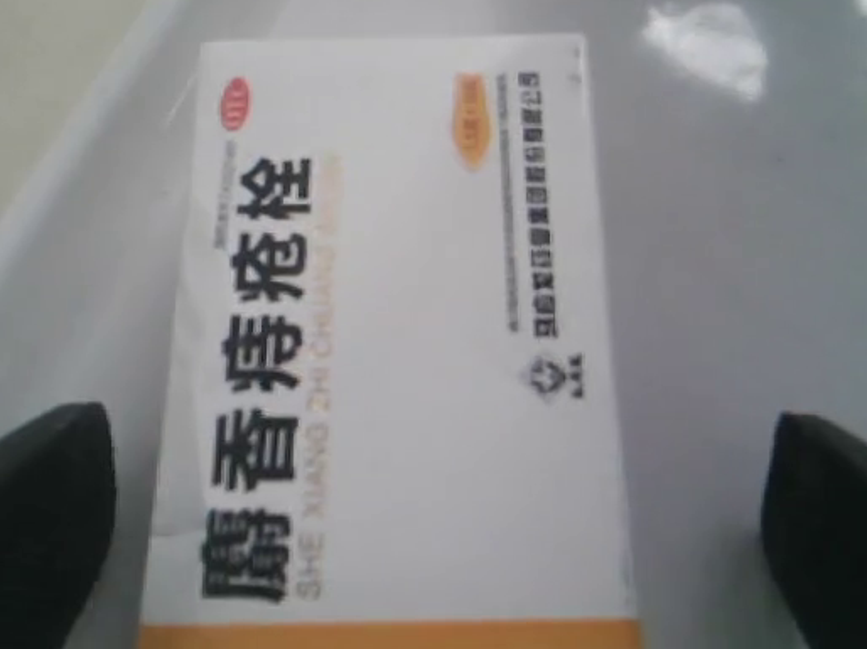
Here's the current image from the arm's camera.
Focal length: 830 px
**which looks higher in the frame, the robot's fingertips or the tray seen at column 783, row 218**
The tray seen at column 783, row 218 is higher in the frame.

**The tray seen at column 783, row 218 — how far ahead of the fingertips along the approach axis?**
Projected onto the approach axis, the distance from the fingertips to the tray seen at column 783, row 218 comes to 3.6 centimetres.

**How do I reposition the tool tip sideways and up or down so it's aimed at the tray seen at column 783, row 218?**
Along its own axes, the gripper should go toward the tray seen at column 783, row 218 by 5.7 centimetres right and 2.6 centimetres up.

